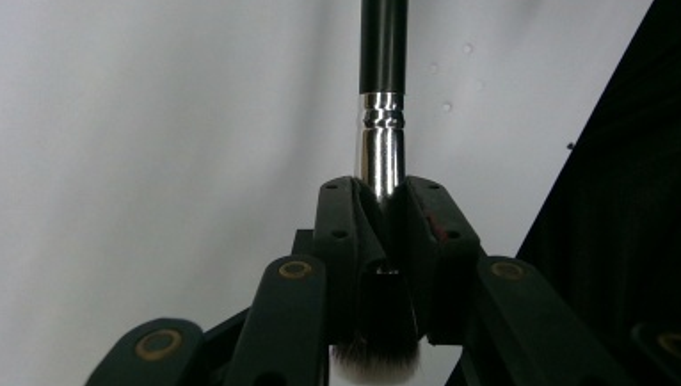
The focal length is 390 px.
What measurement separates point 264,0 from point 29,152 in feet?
0.33

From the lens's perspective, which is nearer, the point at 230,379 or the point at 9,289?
the point at 230,379

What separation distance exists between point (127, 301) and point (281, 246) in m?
0.06

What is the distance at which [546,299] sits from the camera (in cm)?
6.2

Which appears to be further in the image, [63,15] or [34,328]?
[34,328]

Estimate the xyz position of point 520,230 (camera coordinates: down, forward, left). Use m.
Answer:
(0.016, 0.160, -0.075)

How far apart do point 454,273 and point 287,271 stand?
0.03m

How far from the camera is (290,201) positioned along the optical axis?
0.489 feet

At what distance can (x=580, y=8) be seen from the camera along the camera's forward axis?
0.14m

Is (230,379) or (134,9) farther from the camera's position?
(134,9)

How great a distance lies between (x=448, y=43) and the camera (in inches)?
5.62

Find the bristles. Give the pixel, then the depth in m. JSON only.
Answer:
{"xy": [374, 360], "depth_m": 0.085}

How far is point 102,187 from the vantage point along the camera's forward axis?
14.1cm

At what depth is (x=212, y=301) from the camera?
6.06 inches

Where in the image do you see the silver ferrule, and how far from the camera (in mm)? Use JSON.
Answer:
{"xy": [379, 144], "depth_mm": 84}

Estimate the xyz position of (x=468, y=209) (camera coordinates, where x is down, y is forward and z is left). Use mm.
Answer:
(6, 157, -52)

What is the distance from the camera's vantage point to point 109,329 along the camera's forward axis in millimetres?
152

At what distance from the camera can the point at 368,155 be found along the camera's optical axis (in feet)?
0.28

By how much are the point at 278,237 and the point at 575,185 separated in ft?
0.52
